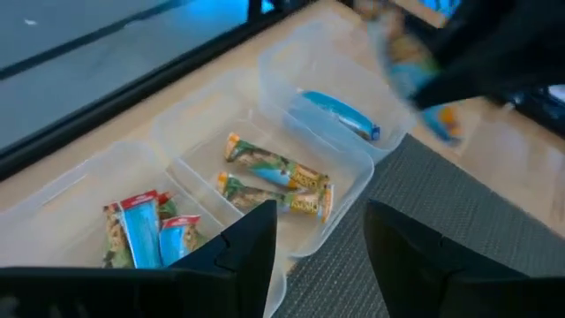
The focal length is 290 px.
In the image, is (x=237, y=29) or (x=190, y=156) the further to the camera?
(x=237, y=29)

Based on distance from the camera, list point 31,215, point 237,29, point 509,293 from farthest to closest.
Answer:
point 237,29 → point 31,215 → point 509,293

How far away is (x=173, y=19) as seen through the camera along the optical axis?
1.83 m

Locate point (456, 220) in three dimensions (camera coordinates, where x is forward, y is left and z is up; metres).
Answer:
(0.368, -0.223, -0.075)

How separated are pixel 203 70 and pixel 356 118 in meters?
0.23

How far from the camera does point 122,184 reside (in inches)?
12.29

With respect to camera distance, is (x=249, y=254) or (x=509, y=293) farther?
(x=249, y=254)

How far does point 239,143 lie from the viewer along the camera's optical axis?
342mm

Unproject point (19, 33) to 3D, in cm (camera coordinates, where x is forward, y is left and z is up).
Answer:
(149.4, 139.6, 68.1)

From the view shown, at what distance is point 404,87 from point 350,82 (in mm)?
290

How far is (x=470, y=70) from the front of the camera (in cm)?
16.6

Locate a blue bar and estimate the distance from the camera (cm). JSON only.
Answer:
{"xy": [340, 113], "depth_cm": 39.3}

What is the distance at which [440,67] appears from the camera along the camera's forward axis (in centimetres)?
18.0

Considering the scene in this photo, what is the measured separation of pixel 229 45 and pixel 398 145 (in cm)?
30.1

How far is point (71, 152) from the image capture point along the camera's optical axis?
32.0cm

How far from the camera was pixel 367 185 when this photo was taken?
372 millimetres

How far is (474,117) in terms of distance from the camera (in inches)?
19.08

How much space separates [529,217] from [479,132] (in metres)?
0.15
